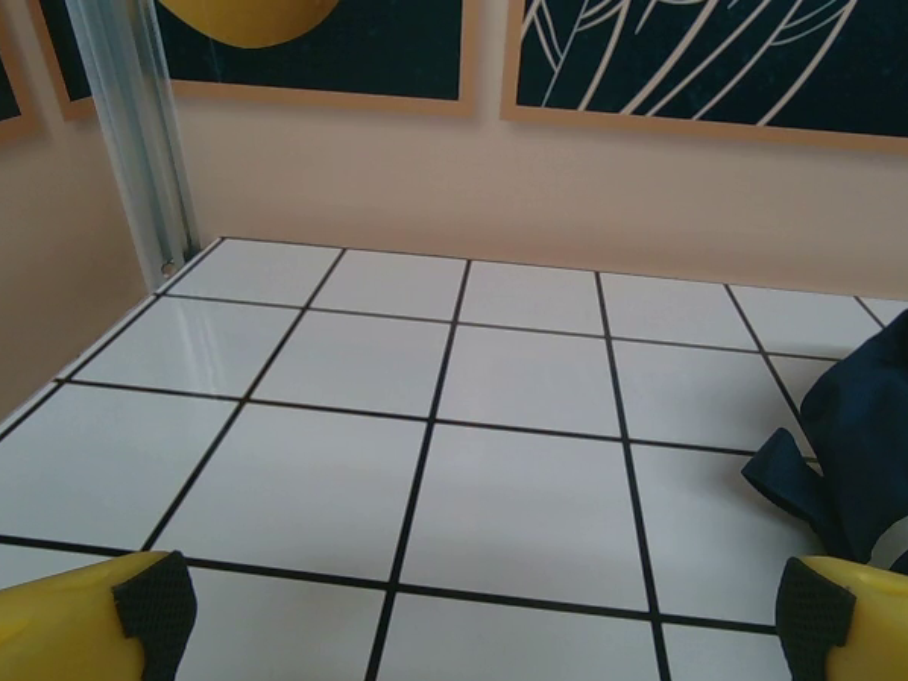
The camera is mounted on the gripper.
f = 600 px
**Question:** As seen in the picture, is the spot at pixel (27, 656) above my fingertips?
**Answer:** No.

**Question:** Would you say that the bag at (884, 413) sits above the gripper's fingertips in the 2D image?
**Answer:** Yes.

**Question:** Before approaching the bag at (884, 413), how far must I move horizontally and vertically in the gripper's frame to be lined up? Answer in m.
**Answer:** Right by 0.153m, down by 0.044m.

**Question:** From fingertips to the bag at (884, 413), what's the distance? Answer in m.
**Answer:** About 0.204m.

